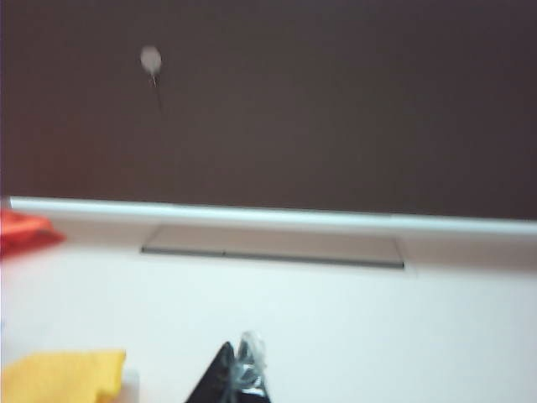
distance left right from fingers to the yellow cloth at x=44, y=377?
16.9 cm left
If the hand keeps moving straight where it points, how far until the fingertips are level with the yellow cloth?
11.2 cm
